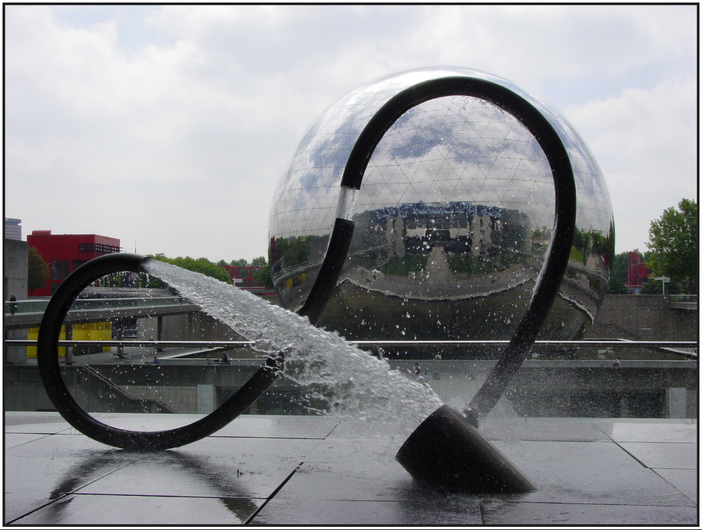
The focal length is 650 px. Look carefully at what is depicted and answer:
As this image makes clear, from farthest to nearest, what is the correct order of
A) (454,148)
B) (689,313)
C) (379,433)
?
(689,313) → (454,148) → (379,433)

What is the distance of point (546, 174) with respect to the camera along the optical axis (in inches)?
365

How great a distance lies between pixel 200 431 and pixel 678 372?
3.95 meters

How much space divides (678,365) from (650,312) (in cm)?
1699

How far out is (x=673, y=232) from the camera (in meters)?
33.9

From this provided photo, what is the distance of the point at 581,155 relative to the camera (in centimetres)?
1015

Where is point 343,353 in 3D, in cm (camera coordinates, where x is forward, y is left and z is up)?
(399, 4, -55)

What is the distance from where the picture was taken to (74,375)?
562 centimetres

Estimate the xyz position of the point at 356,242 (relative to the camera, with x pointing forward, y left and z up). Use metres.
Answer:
(9.03, -0.07, 0.31)

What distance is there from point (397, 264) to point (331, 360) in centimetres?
493

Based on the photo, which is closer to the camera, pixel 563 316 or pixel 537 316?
pixel 537 316

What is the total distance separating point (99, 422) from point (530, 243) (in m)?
6.32

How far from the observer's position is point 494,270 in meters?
8.79

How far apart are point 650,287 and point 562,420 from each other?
37.0 metres

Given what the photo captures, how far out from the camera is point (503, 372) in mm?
4328

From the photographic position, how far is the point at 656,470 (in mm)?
3785

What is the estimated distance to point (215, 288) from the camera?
14.3ft

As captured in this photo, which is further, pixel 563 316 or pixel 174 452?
pixel 563 316

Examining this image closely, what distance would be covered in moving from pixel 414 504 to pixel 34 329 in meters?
13.0

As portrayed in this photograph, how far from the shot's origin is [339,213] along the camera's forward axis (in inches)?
170

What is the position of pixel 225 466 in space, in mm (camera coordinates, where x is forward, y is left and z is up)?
(3881, 752, -1213)

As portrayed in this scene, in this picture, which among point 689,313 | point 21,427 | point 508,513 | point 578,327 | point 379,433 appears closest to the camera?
point 508,513

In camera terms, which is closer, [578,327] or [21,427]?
[21,427]
